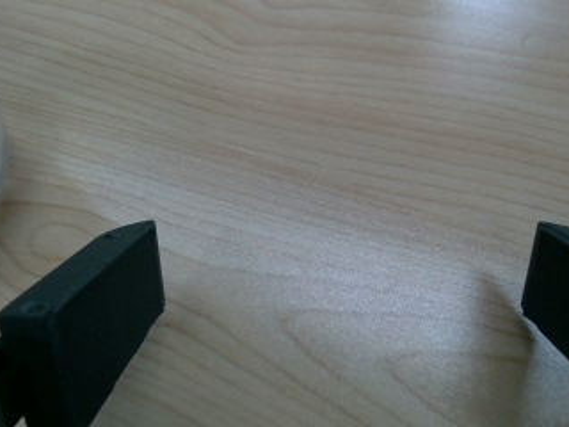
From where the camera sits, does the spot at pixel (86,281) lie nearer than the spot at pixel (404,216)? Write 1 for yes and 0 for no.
1

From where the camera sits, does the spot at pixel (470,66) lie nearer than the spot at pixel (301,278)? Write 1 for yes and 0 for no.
0

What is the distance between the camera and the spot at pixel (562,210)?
11.0 centimeters

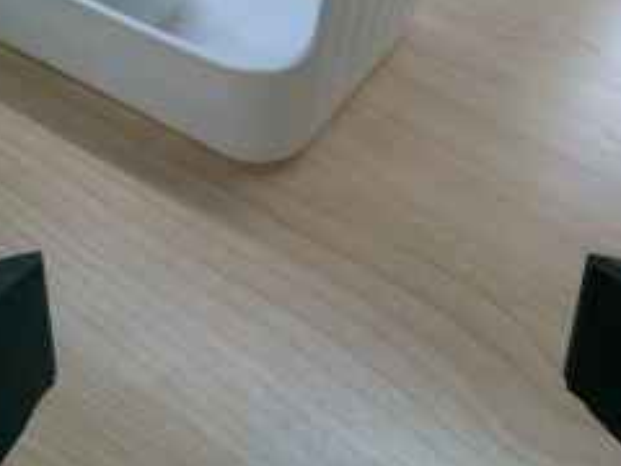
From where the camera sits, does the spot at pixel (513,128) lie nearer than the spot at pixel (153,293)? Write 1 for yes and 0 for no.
0

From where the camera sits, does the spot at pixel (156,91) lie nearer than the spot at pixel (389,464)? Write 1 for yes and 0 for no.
0

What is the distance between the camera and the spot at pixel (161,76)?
17.5 centimeters

